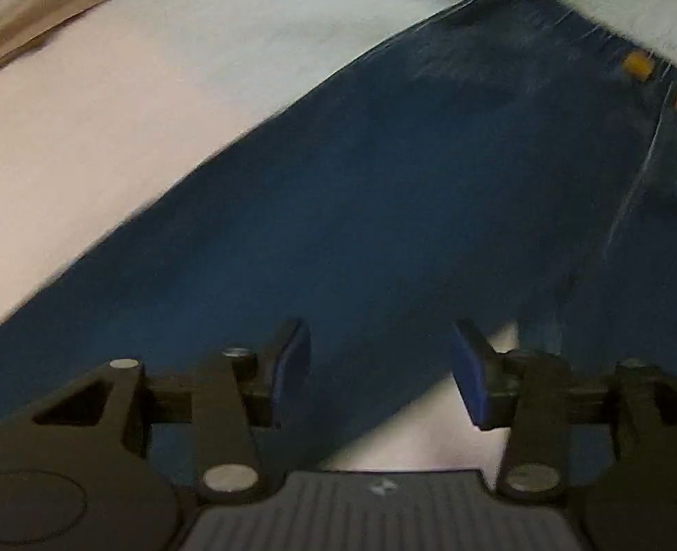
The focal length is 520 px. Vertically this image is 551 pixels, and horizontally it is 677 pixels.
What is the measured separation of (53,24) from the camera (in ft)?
1.27

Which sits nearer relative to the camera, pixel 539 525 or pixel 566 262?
pixel 539 525

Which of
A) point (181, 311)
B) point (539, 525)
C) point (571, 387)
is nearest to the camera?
point (539, 525)

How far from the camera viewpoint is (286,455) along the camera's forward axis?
9.53 inches

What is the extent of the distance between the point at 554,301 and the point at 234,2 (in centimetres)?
35.8

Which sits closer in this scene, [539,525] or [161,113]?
[539,525]

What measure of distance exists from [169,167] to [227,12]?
0.17 m

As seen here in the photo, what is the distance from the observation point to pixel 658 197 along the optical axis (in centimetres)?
29.4

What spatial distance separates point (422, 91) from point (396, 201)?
94 millimetres

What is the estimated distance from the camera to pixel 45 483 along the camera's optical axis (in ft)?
0.20

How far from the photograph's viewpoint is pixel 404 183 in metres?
0.30

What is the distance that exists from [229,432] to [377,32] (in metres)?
0.37

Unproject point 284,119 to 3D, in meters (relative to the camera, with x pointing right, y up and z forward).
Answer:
(-0.037, 0.103, 0.331)

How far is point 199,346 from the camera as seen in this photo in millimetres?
267

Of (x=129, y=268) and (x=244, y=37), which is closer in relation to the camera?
(x=129, y=268)

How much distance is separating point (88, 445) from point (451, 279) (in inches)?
9.08

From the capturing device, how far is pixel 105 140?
1.098ft

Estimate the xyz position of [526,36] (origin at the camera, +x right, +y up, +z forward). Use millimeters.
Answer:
(149, 190, 360)

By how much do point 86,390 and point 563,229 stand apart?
0.27m

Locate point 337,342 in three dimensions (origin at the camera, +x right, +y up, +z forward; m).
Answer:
(-0.001, -0.035, 0.264)

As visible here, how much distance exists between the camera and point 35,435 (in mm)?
69

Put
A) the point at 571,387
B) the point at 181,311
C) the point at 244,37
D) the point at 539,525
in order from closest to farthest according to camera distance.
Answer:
the point at 539,525, the point at 571,387, the point at 181,311, the point at 244,37

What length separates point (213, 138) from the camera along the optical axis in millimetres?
333
